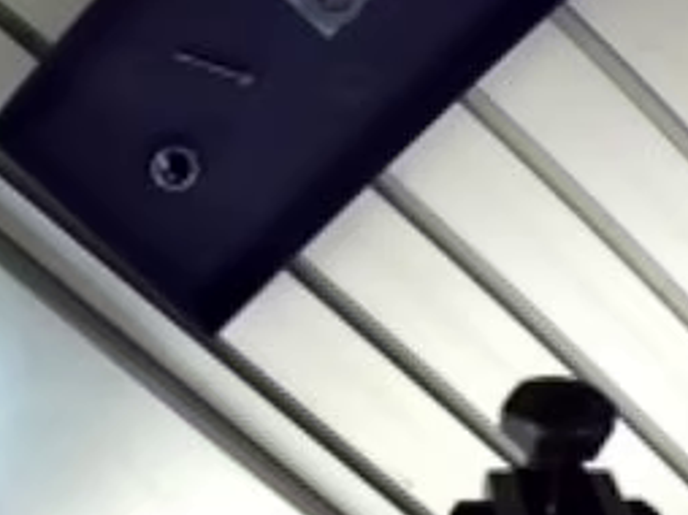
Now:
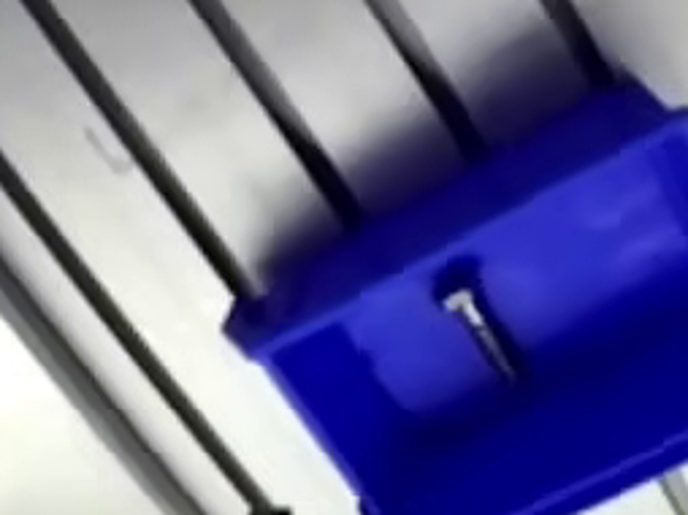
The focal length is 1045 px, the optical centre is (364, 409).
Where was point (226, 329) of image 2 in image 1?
out of view
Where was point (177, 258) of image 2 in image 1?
out of view
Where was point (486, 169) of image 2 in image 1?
out of view
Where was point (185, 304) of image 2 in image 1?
out of view
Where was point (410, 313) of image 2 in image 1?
out of view
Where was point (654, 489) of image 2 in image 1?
out of view
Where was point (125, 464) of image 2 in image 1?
out of view
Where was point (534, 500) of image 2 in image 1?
out of view
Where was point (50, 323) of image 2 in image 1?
out of view
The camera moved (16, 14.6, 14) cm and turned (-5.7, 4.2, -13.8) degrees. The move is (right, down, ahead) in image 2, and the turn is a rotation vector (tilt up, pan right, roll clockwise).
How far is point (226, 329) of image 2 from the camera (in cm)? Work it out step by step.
In image 1: out of view, so can't triangulate
Estimated depth ≈ 34.2 cm
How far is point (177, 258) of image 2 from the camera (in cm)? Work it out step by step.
In image 1: out of view, so can't triangulate
Estimated depth ≈ 37.7 cm
